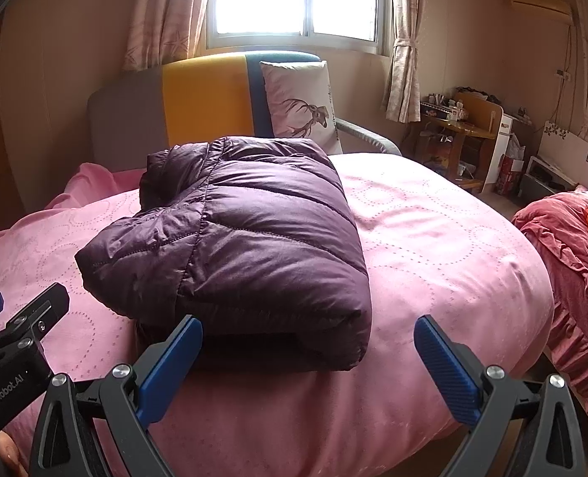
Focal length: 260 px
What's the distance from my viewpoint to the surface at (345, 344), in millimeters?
184

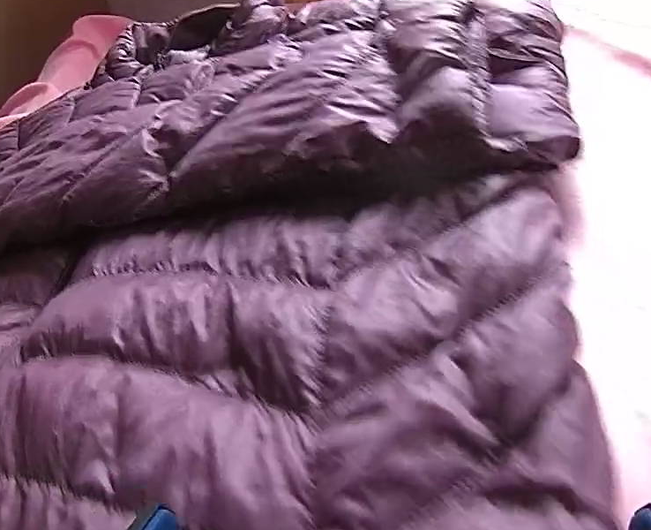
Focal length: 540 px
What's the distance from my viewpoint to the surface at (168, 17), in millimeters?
1004

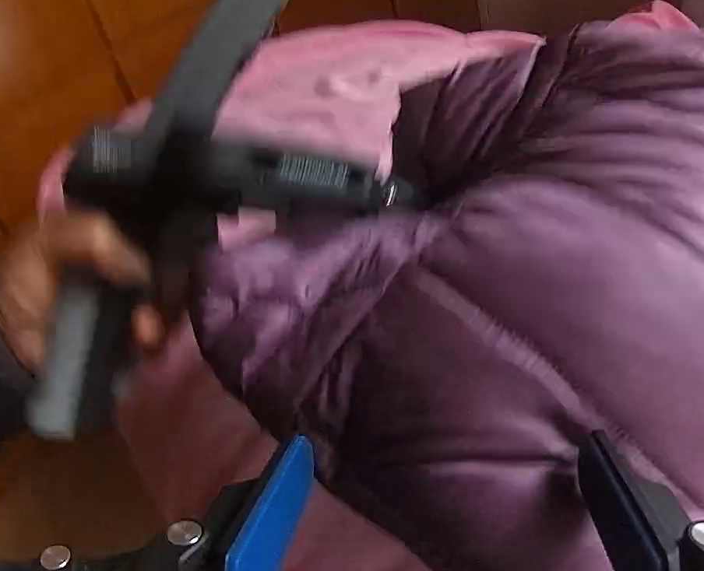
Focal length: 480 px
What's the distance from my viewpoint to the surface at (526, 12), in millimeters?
1276

